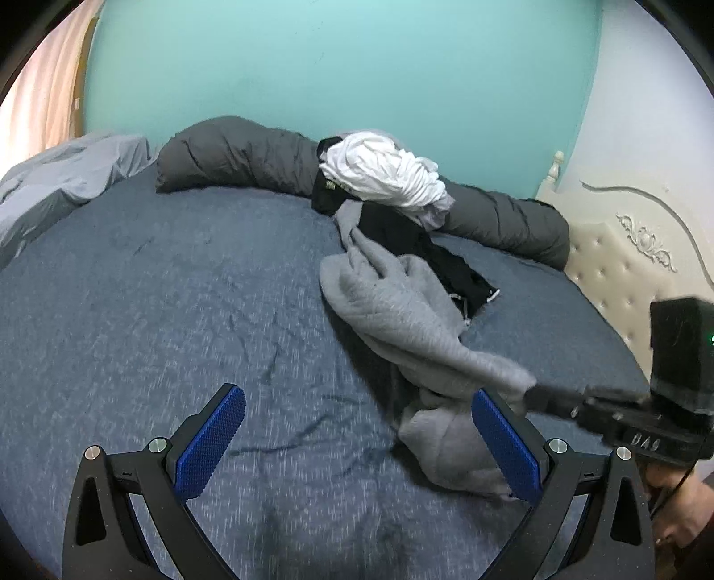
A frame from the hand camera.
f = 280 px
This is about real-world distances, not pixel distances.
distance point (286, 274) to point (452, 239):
0.675 metres
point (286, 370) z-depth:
0.363 metres
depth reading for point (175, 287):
0.409 metres
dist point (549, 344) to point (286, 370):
0.645 metres
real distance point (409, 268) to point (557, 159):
1.297 metres
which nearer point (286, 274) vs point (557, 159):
point (286, 274)
